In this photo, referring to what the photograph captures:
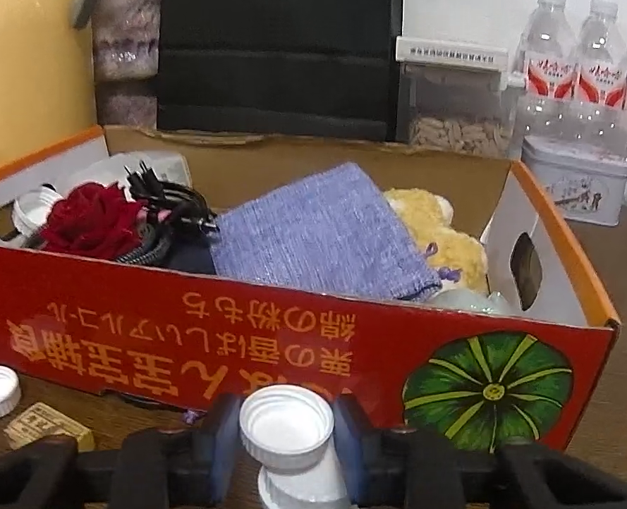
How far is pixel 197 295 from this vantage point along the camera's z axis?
0.562 ft

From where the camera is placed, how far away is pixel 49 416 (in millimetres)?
180

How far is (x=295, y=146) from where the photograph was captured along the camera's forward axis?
37.5 centimetres

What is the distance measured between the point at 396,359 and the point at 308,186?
0.485 feet

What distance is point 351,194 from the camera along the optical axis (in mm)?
274

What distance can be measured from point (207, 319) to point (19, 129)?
361 mm

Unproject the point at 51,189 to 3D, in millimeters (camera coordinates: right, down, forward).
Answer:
(-183, -47, 334)

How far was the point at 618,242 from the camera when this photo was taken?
1.360 feet

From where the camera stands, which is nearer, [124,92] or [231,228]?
[231,228]

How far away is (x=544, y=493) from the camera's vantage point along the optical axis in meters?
0.067

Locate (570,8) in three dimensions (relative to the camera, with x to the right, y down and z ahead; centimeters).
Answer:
(29.2, -27.9, 49.6)

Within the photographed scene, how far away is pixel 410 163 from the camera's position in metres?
0.362

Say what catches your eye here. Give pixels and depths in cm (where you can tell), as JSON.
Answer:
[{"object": "black paper bag", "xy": [284, 4], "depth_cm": 47.7}, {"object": "purple cloth", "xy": [319, 230], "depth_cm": 26.1}, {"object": "tin", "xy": [577, 180], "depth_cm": 44.6}, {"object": "small white plastic pot", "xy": [298, 462]}, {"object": "orange cardboard box", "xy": [150, 328], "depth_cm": 18.2}, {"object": "small tan block", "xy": [37, 424]}]

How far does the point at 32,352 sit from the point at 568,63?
1.776 ft

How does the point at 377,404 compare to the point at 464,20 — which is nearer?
the point at 377,404

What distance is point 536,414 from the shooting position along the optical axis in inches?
6.52

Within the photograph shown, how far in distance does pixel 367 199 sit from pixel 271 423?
159 mm

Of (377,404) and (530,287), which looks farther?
(530,287)
